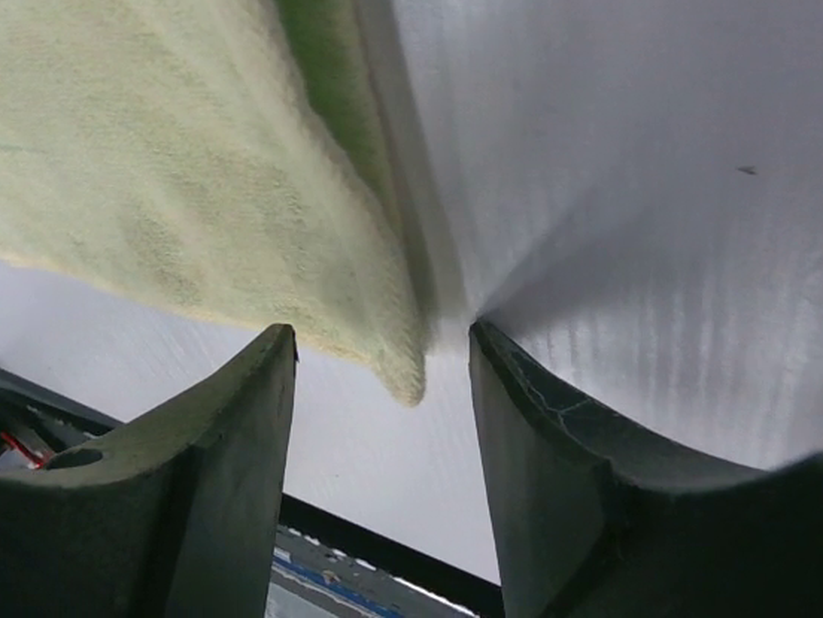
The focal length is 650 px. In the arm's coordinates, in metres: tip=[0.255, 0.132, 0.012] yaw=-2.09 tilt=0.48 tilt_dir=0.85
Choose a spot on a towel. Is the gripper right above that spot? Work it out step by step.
Towel: pixel (64, 87)
Going straight down, the gripper lands at: (394, 316)
Gap right in the image ≈ -0.089 m
Gap up in the image ≈ 0.037 m
Image right, in the arm's axes = (cos(yaw), sin(yaw)) = (cos(-2.09), sin(-2.09)) = (-0.496, -0.868)
Image up, in the arm's axes = (-sin(yaw), cos(yaw)) = (0.868, -0.496)
Move = gap right * image right + gap up * image up = -0.089 * (-0.496, -0.868) + 0.037 * (0.868, -0.496) = (0.076, 0.059) m
New position = tip + move = (0.255, 0.132) + (0.076, 0.059) = (0.331, 0.191) m
Distance to move = sqrt(0.076^2 + 0.059^2) = 0.096 m
Lined up (within 0.02 m)? 0.096 >= 0.02, so no
